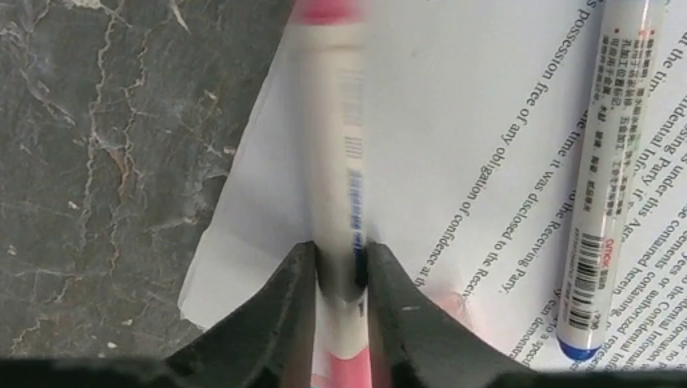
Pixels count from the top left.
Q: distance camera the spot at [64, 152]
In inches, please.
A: 6.4in or so.
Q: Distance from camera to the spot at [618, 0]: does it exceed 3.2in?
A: yes
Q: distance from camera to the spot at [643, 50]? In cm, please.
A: About 11.3cm.
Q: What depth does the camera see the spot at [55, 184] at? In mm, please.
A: About 167mm.
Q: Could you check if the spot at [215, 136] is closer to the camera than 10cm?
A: no
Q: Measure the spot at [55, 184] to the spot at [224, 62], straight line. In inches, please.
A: It comes to 2.6in.
